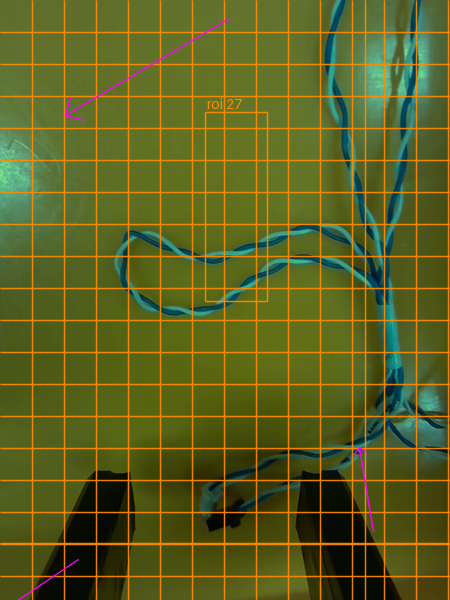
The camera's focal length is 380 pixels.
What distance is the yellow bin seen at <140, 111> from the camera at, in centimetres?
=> 8.4 centimetres.
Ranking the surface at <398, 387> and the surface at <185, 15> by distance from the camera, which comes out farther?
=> The surface at <398, 387>.
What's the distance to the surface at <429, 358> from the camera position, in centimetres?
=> 10.4 centimetres.
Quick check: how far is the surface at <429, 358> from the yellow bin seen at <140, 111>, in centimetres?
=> 9.8 centimetres.
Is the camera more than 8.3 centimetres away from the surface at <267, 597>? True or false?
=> True.
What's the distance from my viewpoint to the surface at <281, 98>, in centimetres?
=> 8.4 centimetres.
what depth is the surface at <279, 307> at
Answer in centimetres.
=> 9.9 centimetres.
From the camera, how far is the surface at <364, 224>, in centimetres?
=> 9.0 centimetres.
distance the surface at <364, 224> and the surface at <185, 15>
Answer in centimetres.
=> 6.1 centimetres.
